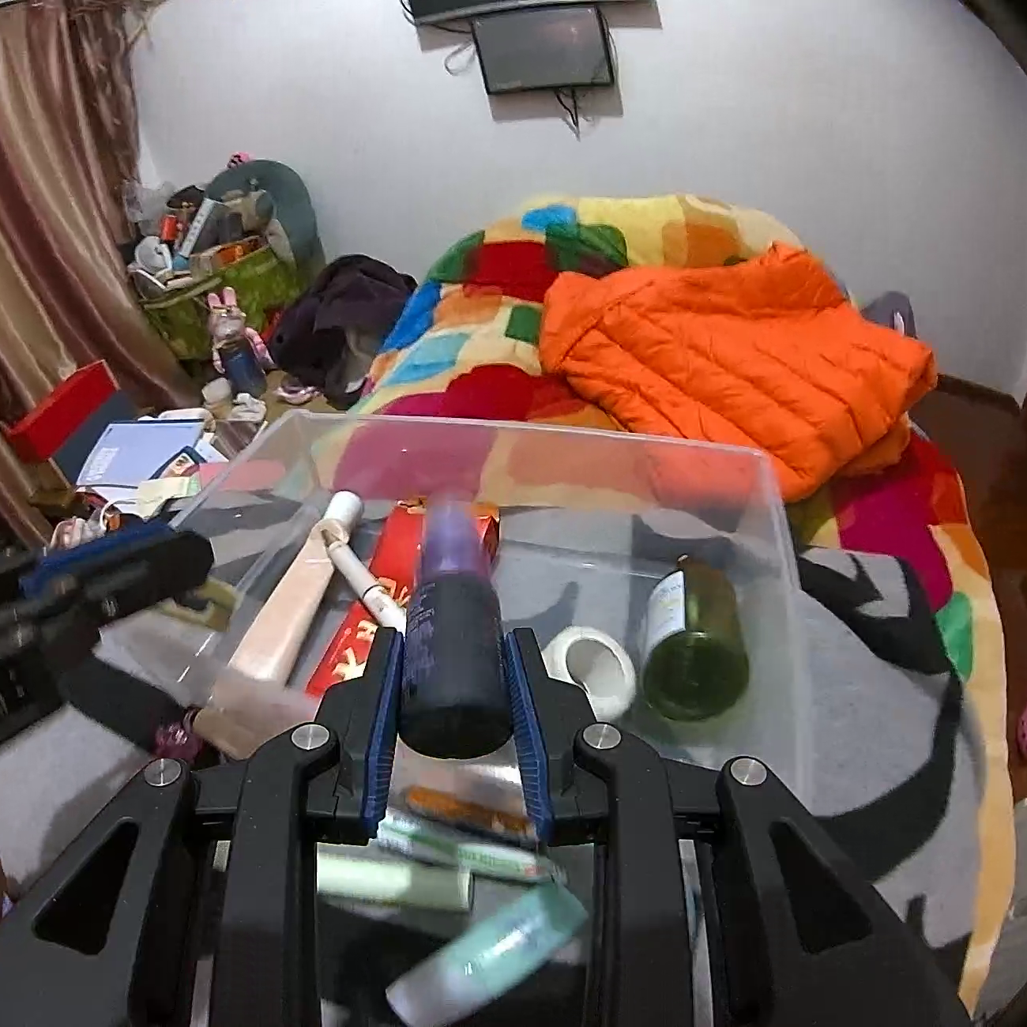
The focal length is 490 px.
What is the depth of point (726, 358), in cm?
40.5
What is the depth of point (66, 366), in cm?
127.8
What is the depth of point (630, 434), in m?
0.206
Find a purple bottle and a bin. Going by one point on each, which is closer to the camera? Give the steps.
Purple bottle: at (453, 631), depth: about 11.3 cm
Bin: at (766, 505), depth: about 16.5 cm
Compare the depths: 11.3 < 16.5
Closer: purple bottle
